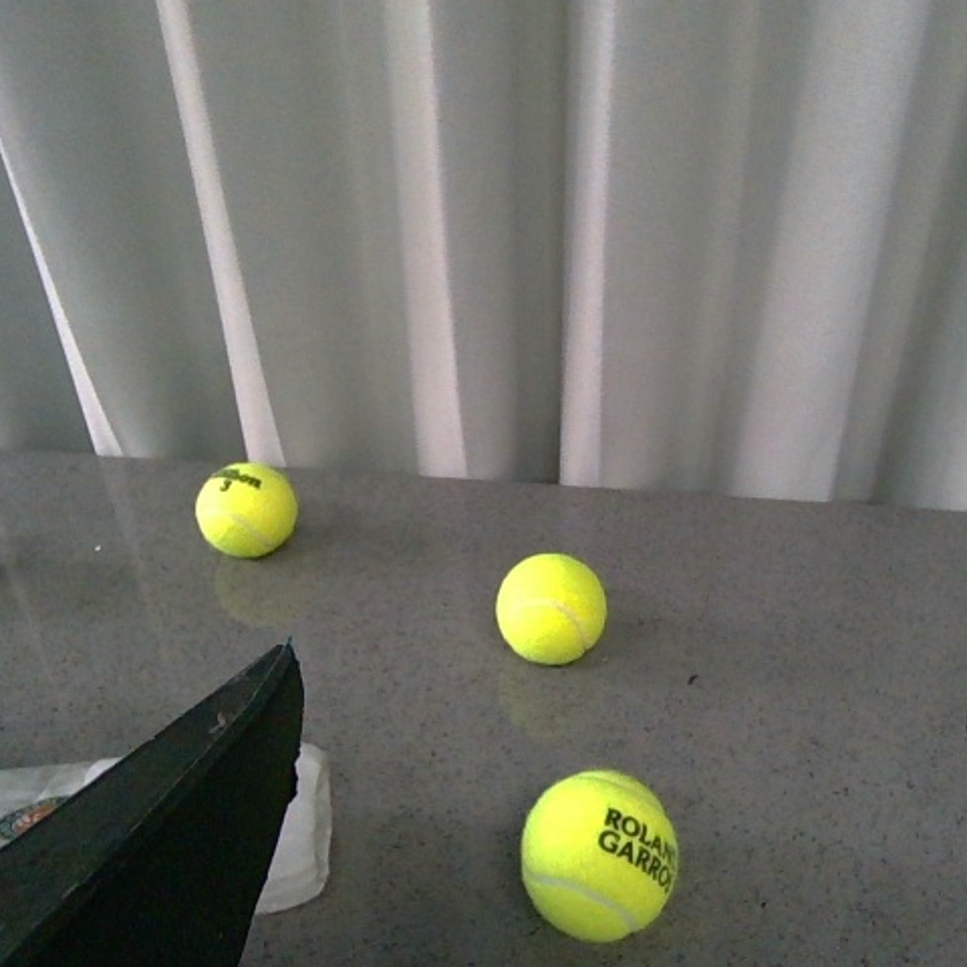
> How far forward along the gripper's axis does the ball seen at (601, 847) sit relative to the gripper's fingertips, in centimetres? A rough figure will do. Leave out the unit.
13
